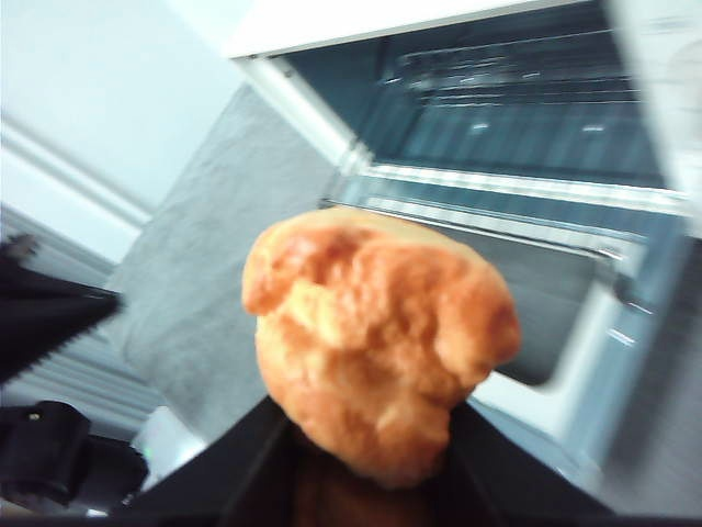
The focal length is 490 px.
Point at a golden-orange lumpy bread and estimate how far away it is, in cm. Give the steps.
Location: (386, 317)
Opposite edges: (251, 250), (465, 395)
Apparent size = √((465 - 251)² + (395 - 250)²) = 258 px
True size ≈ 4.5 cm
Distance from the camera = focal length × true size / apparent size = 490 × 4.5 / 258 = 8.5 cm
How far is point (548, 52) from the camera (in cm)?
39.3
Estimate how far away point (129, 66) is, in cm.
135.9
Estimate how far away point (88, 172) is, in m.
1.422
